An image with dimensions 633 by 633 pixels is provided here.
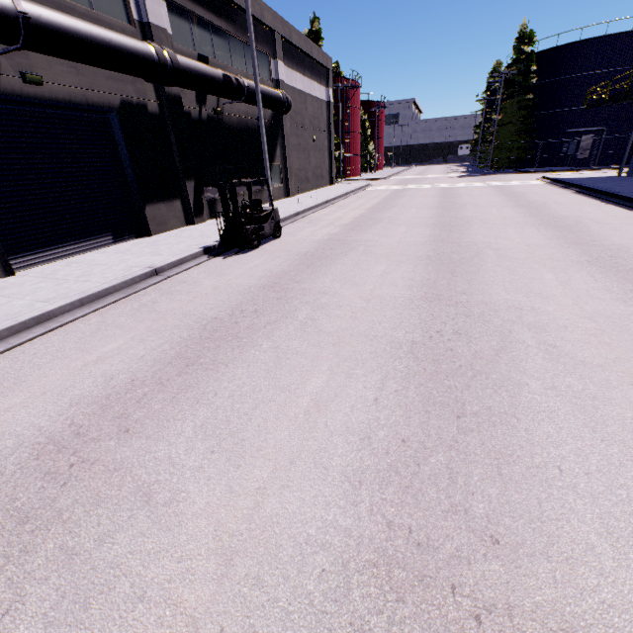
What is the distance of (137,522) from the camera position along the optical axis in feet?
8.77

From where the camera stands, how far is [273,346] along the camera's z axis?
5.12 meters

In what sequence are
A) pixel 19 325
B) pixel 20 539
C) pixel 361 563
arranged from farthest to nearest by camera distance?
1. pixel 19 325
2. pixel 20 539
3. pixel 361 563

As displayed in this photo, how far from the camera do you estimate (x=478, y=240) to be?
10.3 meters

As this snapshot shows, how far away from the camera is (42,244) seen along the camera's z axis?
9.80 metres

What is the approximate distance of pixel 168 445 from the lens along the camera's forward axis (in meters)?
3.41

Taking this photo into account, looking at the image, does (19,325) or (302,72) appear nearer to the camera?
(19,325)

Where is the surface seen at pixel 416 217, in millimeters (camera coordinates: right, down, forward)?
(4736, -4689, 14930)

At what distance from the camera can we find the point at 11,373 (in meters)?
4.89

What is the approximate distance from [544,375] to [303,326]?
360cm

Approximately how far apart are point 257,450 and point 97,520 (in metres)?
1.43

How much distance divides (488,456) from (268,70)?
24951 millimetres

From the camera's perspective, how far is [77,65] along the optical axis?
394 inches

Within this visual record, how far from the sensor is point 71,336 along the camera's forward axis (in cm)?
589

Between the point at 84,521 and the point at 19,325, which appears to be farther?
the point at 19,325

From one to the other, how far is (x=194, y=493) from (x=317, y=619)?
1.45m

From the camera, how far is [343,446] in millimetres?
3250

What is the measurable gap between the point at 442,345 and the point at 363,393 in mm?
1674

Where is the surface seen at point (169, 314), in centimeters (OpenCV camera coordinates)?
(-304, -5, 655)

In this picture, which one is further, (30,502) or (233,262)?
(233,262)

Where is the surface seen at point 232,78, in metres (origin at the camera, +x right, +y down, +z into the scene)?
(-3.93, -11.19, 14.88)

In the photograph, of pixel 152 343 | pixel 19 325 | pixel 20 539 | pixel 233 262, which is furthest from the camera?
pixel 233 262

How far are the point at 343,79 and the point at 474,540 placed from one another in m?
51.0
